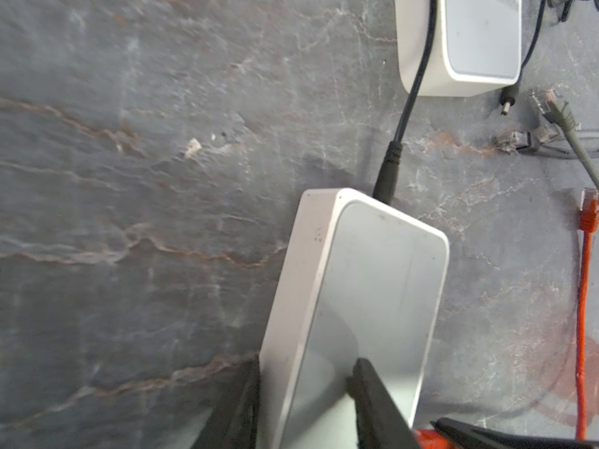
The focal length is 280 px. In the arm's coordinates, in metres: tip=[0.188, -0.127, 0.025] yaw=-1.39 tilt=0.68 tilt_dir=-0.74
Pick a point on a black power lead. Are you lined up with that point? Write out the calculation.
Black power lead: pixel (389, 179)
Going straight down, the gripper lands at: (297, 380)
Offset right in the picture ≈ 0.044 m
Offset up in the picture ≈ 0.065 m
Picture right, in the arm's axes = (cos(yaw), sin(yaw)) = (cos(-1.39), sin(-1.39)) = (0.180, -0.984)
Picture up, in the arm's axes = (-sin(yaw), cos(yaw)) = (0.984, 0.180)
Move = offset right * picture right + offset up * picture up = 0.044 * (0.180, -0.984) + 0.065 * (0.984, 0.180) = (0.072, -0.032) m
Goal = tip + move = (0.188, -0.127) + (0.072, -0.032) = (0.260, -0.159) m
Length of the move = sqrt(0.072^2 + (-0.032)^2) = 0.079 m
Lined up (within 0.02 m)? 0.079 >= 0.02, so no
